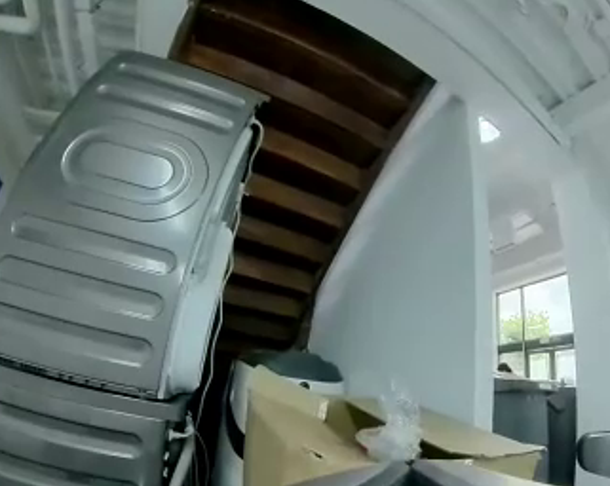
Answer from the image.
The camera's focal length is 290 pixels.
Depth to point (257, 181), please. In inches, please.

approximately 70.8 in

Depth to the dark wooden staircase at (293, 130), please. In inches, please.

approximately 67.0 in

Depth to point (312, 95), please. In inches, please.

approximately 62.3 in

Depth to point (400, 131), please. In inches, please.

approximately 63.0 in

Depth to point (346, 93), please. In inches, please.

approximately 62.0 in

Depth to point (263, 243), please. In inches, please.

approximately 76.6 in

